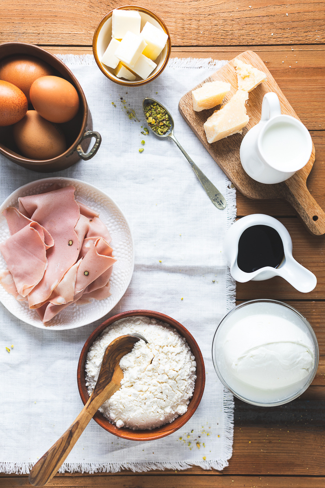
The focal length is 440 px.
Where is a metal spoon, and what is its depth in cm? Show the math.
Pixel: (197, 170)
Opposite edges: (145, 98), (224, 208)
Size in pixels = √((224 - 145)² + (208 - 98)²) = 135 px
True size ≈ 14.7 cm
Depth = focal length · true size / size in pixels = 440 · 14.7 / 135 = 47.9 cm
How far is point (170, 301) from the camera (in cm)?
47.4
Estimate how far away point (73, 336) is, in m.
0.469
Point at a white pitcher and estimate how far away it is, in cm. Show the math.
Pixel: (275, 144)
Opposite edges: (268, 183), (276, 94)
Size in pixels = √((276 - 268)² + (183 - 94)²) = 89 px
True size ≈ 8.8 cm
Depth = focal length · true size / size in pixels = 440 · 8.8 / 89 = 43.5 cm
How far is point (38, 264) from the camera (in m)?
0.441
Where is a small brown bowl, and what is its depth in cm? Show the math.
Pixel: (166, 426)
Opposite edges: (127, 312), (160, 437)
Size in pixels = √((160 - 127)² + (437 - 312)²) = 129 px
True size ≈ 12.9 cm
Depth = focal length · true size / size in pixels = 440 · 12.9 / 129 = 44.0 cm
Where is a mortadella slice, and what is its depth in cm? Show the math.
Pixel: (61, 232)
Opposite edges: (46, 301), (56, 190)
Size in pixels = √((56 - 46)² + (301 - 190)²) = 111 px
True size ≈ 11.3 cm
Depth = focal length · true size / size in pixels = 440 · 11.3 / 111 = 44.8 cm
